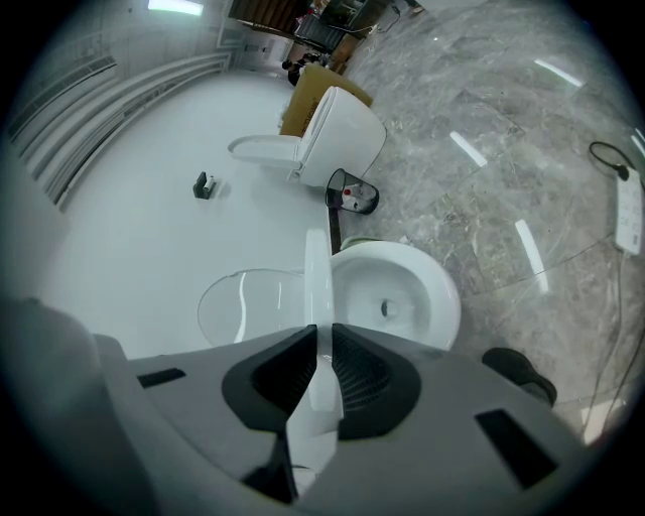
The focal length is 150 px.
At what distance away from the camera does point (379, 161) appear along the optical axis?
2.982 feet

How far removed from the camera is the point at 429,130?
0.555 metres

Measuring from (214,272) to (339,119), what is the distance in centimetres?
115.1

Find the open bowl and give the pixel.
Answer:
[403, 291]

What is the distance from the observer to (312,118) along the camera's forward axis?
3.073ft

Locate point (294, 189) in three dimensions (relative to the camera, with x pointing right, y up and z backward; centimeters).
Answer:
(-26.4, 57.1, -127.3)

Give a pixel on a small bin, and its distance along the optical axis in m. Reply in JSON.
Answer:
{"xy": [354, 191], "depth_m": 0.823}

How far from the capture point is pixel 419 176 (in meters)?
0.623

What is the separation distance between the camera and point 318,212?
128.8 cm

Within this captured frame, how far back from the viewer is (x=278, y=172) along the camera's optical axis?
1272 mm

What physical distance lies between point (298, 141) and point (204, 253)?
3.645ft

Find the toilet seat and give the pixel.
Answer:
(317,267)

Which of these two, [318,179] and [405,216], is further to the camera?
[318,179]

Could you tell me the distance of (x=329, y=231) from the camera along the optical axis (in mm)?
1244

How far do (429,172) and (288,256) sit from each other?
3.075 feet

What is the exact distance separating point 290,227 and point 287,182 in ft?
1.556

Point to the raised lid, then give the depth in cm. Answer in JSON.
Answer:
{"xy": [242, 307], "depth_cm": 52.2}

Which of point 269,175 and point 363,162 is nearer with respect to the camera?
point 363,162

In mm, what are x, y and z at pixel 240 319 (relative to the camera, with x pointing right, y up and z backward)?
(-316, -247, -502)

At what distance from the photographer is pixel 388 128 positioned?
83.2cm

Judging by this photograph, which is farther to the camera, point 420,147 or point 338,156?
point 338,156
